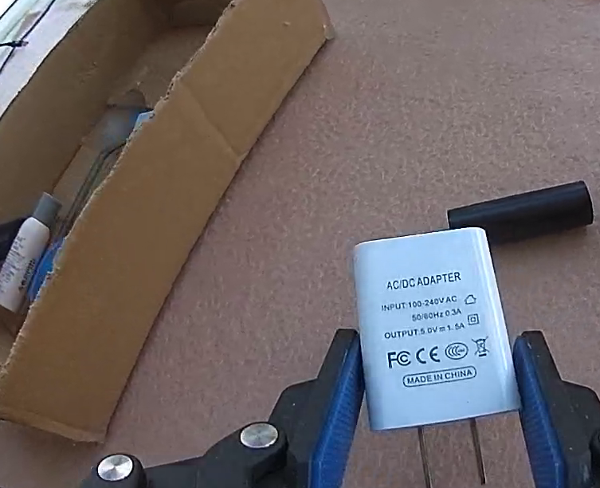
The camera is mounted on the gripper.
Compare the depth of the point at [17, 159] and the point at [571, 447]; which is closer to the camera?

the point at [571, 447]

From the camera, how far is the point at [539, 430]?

about 78 millimetres

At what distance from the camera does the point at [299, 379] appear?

about 181 millimetres

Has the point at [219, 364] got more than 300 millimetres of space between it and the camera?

no

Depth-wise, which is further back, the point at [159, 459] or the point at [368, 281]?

the point at [159, 459]

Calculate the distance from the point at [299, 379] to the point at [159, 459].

about 75 millimetres

